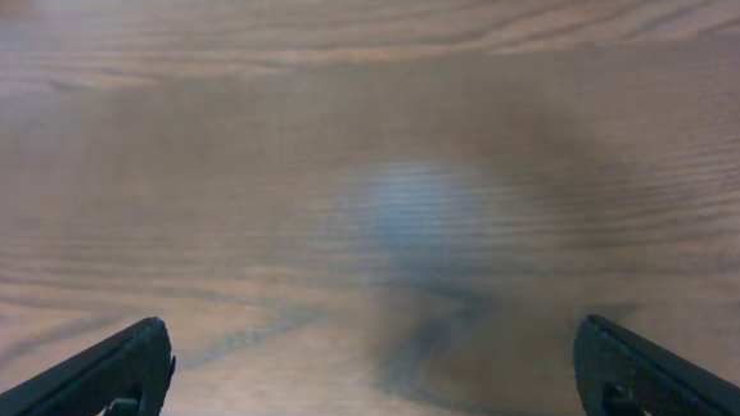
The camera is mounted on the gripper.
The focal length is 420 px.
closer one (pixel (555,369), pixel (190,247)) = pixel (555,369)
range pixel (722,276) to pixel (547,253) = 3 inches
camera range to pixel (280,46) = 13 inches
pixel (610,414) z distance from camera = 3 inches
